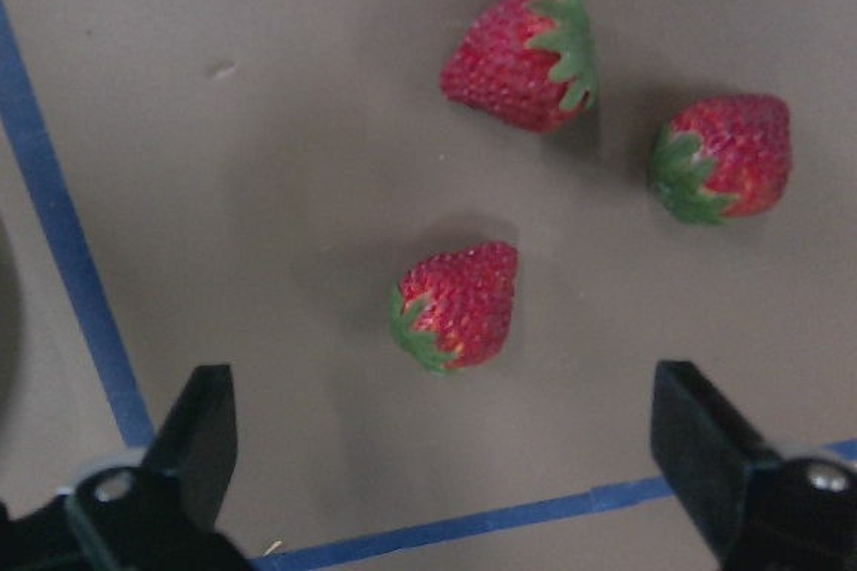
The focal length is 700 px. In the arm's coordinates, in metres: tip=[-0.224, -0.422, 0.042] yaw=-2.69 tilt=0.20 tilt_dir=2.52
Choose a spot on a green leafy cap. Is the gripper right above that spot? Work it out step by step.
Green leafy cap: pixel (570, 40)
Spot straight below the gripper: (432, 340)
Offset right in the picture ≈ 0.030 m
Offset up in the picture ≈ 0.072 m
Picture right, in the arm's axes = (cos(yaw), sin(yaw)) = (cos(-2.69), sin(-2.69)) = (-0.900, -0.436)
Picture up, in the arm's axes = (-sin(yaw), cos(yaw)) = (0.436, -0.900)
Move = offset right · picture right + offset up · picture up = 0.030 · (-0.900, -0.436) + 0.072 · (0.436, -0.900) = (0.004, -0.078) m
Goal = tip + move = (-0.224, -0.422) + (0.004, -0.078) = (-0.220, -0.500) m
Distance to move = √(0.004² + (-0.078)²) = 0.078 m
Lined up (within 0.02 m)? 0.078 ≥ 0.02, so no
